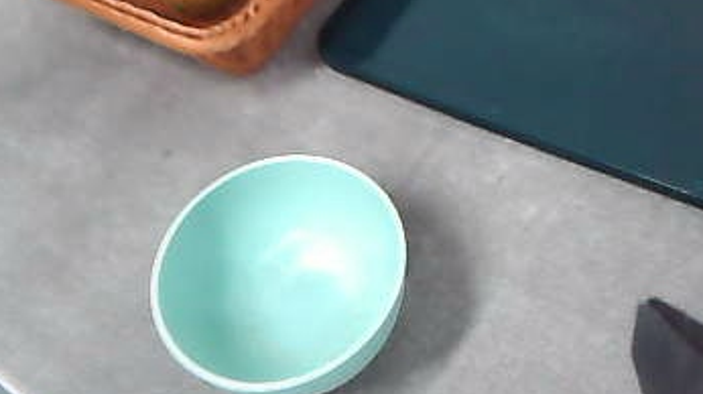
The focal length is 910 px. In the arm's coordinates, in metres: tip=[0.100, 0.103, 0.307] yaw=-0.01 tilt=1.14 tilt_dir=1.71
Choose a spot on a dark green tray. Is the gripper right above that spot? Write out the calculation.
Dark green tray: pixel (596, 43)
Going straight down, the gripper lands: below the picture
Offset right in the picture ≈ 0.086 m
Offset up in the picture ≈ 0.313 m
Picture right, in the arm's axes = (cos(yaw), sin(yaw)) = (cos(-0.01), sin(-0.01)) = (1.000, -0.010)
Picture up, in the arm's axes = (-sin(yaw), cos(yaw)) = (0.010, 1.000)
Move = offset right × picture right + offset up × picture up = 0.086 × (1.000, -0.010) + 0.313 × (0.010, 1.000) = (0.089, 0.312) m
Goal = tip + move = (0.100, 0.103) + (0.089, 0.312) = (0.189, 0.415) m
Distance to move = √(0.089² + 0.312²) = 0.324 m
Lined up (within 0.02 m)? 0.324 ≥ 0.02, so no
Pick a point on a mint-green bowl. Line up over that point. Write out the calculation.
Mint-green bowl: pixel (281, 277)
Going straight down, the gripper lands: below the picture
Offset right in the picture ≈ -0.094 m
Offset up in the picture ≈ 0.188 m
Picture right, in the arm's axes = (cos(yaw), sin(yaw)) = (cos(-0.01), sin(-0.01)) = (1.000, -0.010)
Picture up, in the arm's axes = (-sin(yaw), cos(yaw)) = (0.010, 1.000)
Move = offset right × picture right + offset up × picture up = -0.094 × (1.000, -0.010) + 0.188 × (0.010, 1.000) = (-0.092, 0.189) m
Goal = tip + move = (0.100, 0.103) + (-0.092, 0.189) = (0.008, 0.292) m
Distance to move = √((-0.092)² + 0.189²) = 0.210 m
Lined up before moving (within 0.02 m)? 0.210 ≥ 0.02, so no
